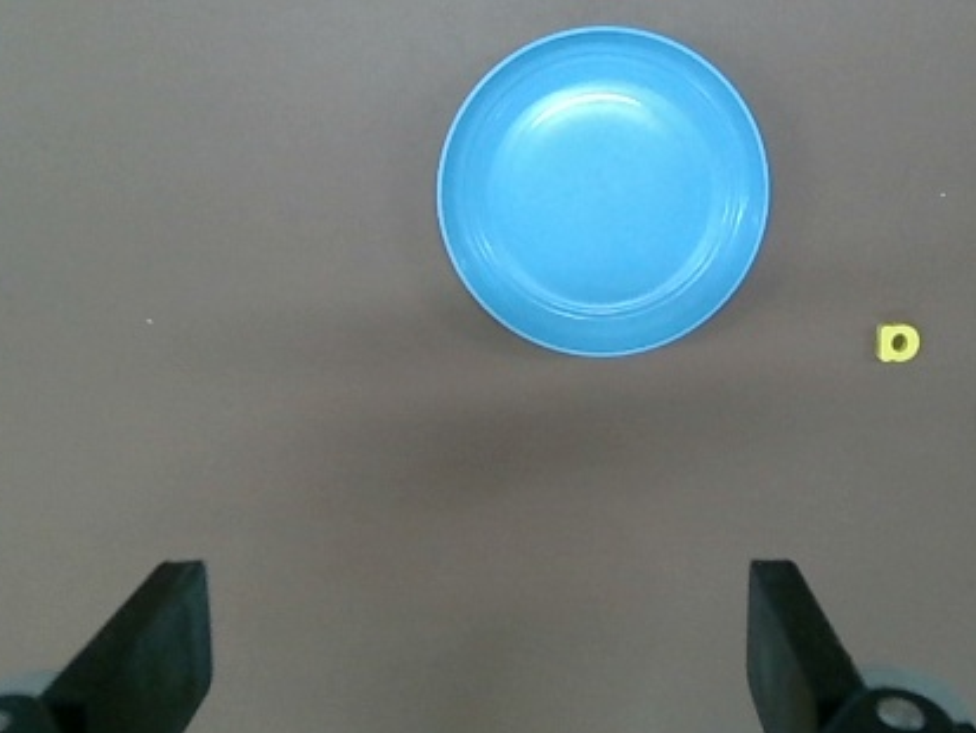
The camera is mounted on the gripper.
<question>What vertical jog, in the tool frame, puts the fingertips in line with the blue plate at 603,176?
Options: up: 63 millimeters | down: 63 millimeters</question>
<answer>up: 63 millimeters</answer>
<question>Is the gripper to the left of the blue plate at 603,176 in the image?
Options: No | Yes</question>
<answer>Yes</answer>
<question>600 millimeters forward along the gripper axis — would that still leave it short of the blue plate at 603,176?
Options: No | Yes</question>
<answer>No</answer>
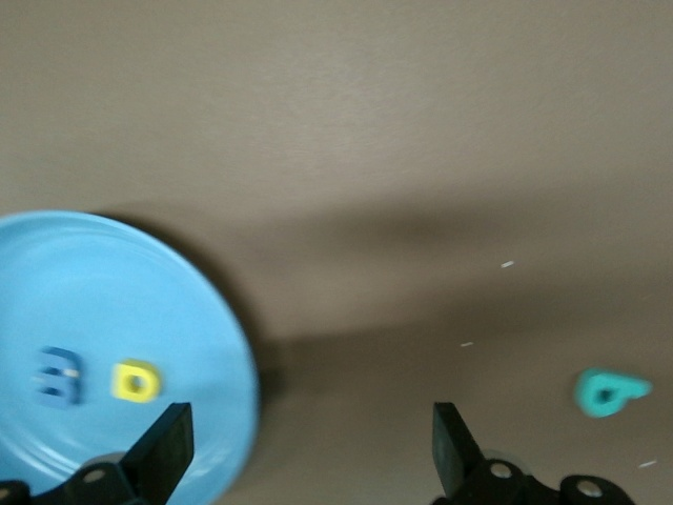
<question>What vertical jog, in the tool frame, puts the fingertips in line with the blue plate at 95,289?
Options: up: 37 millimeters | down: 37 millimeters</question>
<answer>up: 37 millimeters</answer>
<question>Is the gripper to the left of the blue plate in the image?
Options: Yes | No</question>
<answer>No</answer>
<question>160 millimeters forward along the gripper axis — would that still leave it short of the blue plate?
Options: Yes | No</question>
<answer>No</answer>
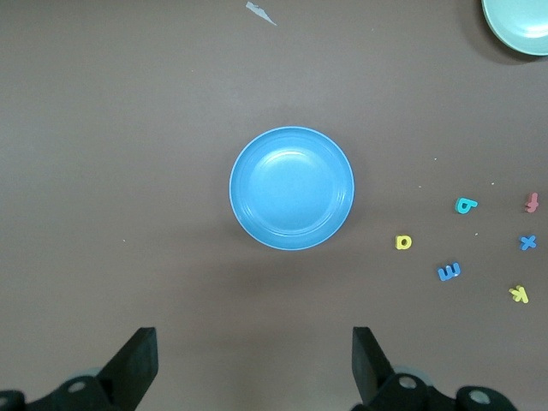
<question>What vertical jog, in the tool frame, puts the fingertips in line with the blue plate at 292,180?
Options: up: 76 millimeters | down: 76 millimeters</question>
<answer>up: 76 millimeters</answer>
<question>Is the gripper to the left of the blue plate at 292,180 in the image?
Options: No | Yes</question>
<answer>Yes</answer>
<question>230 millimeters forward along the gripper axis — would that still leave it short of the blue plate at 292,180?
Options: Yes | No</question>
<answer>Yes</answer>
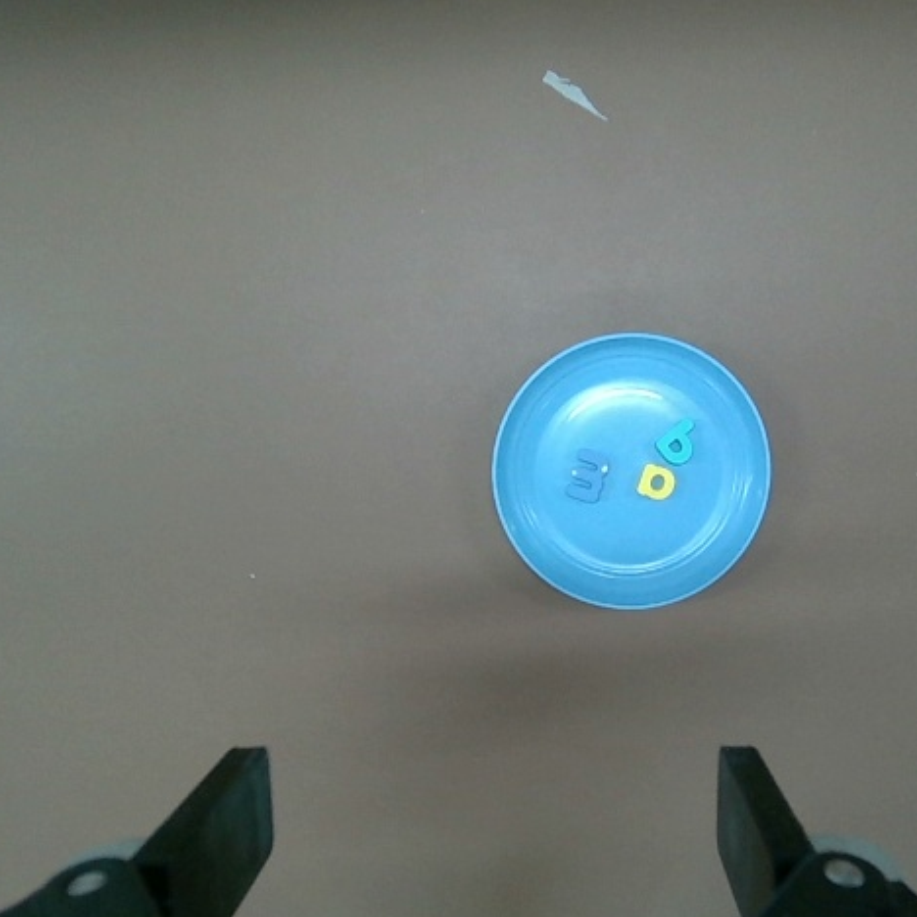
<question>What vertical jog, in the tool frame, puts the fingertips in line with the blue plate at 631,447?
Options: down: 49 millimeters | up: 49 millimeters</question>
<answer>up: 49 millimeters</answer>
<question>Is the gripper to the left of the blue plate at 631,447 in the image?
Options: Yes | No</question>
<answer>Yes</answer>
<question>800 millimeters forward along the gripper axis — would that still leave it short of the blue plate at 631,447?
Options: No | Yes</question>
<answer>No</answer>
